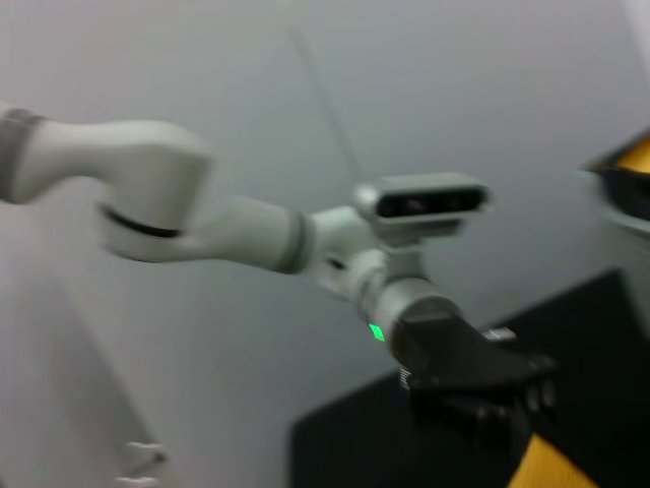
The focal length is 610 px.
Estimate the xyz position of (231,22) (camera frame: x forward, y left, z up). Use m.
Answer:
(0.761, 0.124, 0.274)

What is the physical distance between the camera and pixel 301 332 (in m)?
0.83

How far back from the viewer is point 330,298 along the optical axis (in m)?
0.82

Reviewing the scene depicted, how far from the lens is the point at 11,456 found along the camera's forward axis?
1.83 m

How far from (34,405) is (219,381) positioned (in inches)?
49.24

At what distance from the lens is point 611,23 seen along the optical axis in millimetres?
780

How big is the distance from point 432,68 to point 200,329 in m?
0.45

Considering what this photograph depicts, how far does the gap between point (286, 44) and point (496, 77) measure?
268 mm

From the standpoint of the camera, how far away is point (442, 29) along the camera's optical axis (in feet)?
2.54

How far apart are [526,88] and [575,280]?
10.30 inches

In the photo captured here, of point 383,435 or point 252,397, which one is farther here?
point 252,397

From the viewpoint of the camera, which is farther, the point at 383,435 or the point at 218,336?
the point at 218,336

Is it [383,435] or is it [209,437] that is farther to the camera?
[209,437]

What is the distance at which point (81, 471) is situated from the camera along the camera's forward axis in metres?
1.86

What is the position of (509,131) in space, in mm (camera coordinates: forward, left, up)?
(797, -229, 147)

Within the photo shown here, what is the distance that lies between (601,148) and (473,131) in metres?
0.17

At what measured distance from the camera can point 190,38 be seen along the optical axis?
763 millimetres

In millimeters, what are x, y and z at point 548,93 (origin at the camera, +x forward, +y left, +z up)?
(791, -277, 195)

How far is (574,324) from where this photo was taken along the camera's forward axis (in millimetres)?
762

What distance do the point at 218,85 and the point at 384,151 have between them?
0.738 ft

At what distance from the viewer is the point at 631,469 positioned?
484mm
